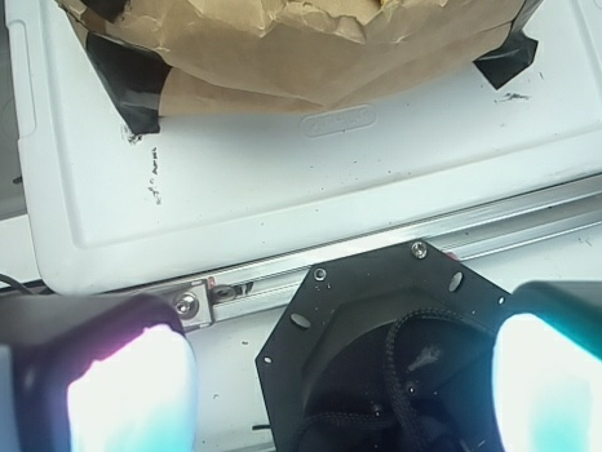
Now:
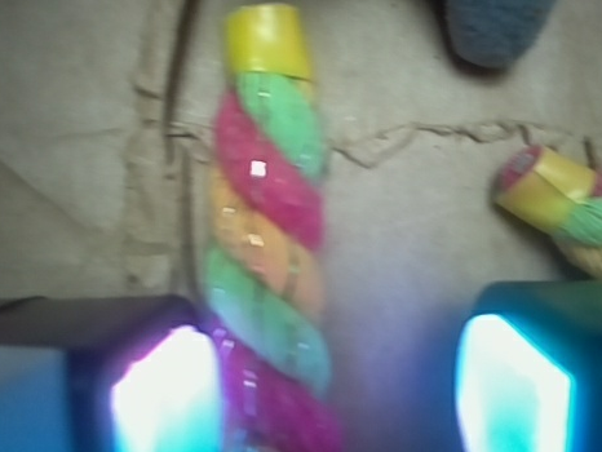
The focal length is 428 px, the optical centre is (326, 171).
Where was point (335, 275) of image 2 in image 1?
out of view
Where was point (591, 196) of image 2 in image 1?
out of view
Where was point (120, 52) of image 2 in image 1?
out of view
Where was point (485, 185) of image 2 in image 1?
out of view
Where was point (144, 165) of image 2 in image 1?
out of view
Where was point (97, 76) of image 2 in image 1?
out of view
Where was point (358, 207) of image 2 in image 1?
out of view
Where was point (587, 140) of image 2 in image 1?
out of view
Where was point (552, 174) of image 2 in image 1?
out of view
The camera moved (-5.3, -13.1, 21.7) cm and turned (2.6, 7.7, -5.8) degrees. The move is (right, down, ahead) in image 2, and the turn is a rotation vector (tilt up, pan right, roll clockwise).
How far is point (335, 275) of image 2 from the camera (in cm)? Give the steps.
Match in image 1: out of view, so can't triangulate
Depth ≈ 7.1 cm
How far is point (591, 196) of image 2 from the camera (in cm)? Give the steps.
Match in image 1: out of view, so can't triangulate
Depth ≈ 6.8 cm
